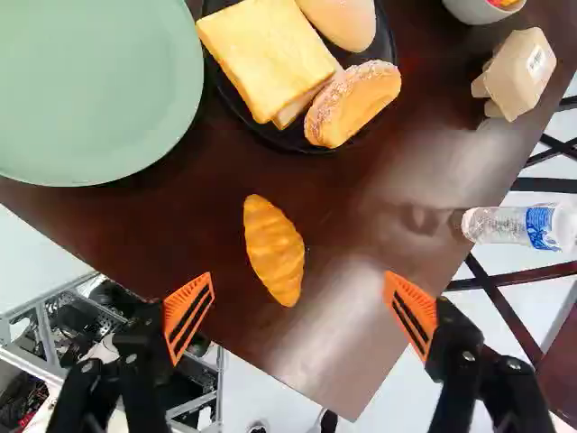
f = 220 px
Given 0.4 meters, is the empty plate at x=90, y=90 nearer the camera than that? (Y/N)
Y

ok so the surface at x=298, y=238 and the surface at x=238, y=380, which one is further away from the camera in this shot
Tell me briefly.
The surface at x=238, y=380.

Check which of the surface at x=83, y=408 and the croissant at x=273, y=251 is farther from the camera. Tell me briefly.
The croissant at x=273, y=251.

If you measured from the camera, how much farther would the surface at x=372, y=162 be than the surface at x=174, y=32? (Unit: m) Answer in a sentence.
My estimate is 0.097 meters.

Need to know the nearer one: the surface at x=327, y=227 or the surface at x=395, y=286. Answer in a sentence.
The surface at x=395, y=286 sits closer.

